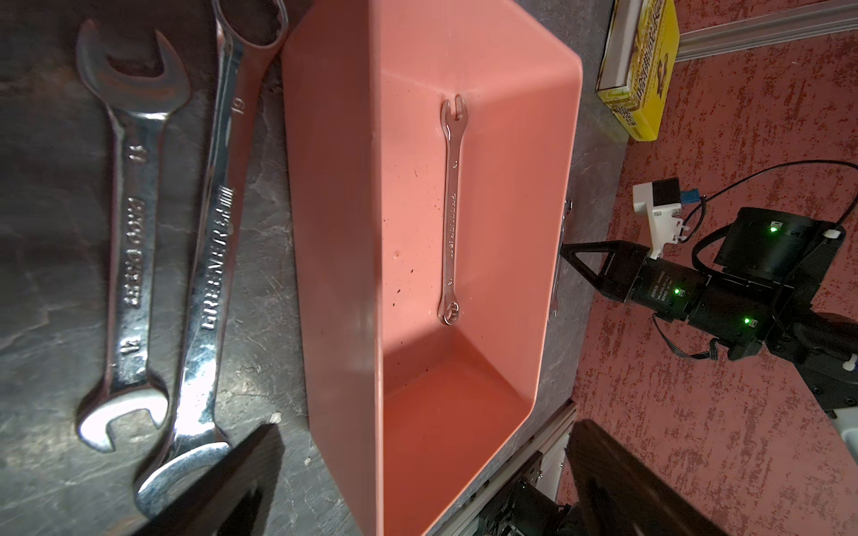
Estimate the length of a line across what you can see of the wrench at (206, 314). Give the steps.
Physical size ≈ 18.9 cm
Endpoints: (180, 479), (250, 43)
Size in pixels = √((250 - 180)² + (479 - 43)²) = 442 px
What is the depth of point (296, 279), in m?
0.169
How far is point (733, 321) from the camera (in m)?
0.306
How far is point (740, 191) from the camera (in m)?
0.545
